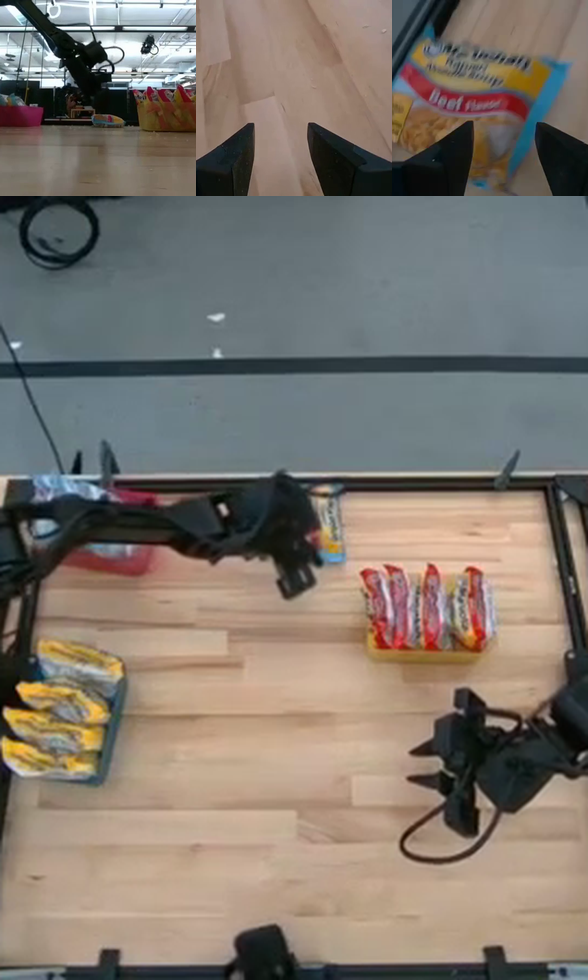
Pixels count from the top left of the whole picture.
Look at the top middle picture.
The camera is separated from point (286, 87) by 0.221 metres.
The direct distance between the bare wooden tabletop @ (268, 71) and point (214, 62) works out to 0.083 metres.
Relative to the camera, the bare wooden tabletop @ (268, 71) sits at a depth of 0.233 metres.
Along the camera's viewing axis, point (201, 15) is 0.299 metres out.
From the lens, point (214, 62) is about 0.245 metres away.
